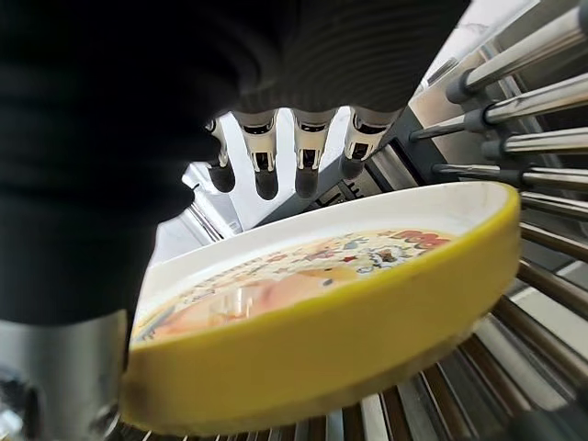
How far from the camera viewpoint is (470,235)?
79 millimetres

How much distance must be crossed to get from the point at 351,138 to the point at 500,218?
68mm

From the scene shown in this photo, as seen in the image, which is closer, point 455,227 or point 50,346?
point 50,346

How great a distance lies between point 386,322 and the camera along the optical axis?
0.07m

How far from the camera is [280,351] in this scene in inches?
2.74

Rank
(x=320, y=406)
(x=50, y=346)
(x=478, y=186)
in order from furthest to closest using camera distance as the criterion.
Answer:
(x=478, y=186)
(x=320, y=406)
(x=50, y=346)

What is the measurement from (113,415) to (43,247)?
41 mm

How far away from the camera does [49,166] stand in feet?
0.15

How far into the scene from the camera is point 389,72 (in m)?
0.07

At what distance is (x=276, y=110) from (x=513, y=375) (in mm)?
116

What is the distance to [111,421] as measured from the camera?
2.57 inches

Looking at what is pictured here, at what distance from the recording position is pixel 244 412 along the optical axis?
73 millimetres

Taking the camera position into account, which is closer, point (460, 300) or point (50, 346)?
point (50, 346)

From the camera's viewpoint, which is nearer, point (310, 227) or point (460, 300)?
point (460, 300)

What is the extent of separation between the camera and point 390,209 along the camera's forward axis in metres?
0.20

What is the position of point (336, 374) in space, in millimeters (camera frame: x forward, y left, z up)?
(71, -14, -33)

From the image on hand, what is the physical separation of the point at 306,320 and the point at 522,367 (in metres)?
0.08

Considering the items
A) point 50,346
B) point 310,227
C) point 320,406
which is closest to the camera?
point 50,346

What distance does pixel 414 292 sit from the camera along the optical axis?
7.0 cm

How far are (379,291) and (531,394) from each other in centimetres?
6.3

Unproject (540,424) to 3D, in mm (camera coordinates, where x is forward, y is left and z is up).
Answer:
(80, -73, -52)

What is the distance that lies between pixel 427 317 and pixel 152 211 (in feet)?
0.22

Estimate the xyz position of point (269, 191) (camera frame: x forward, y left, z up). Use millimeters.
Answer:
(169, 6, 27)
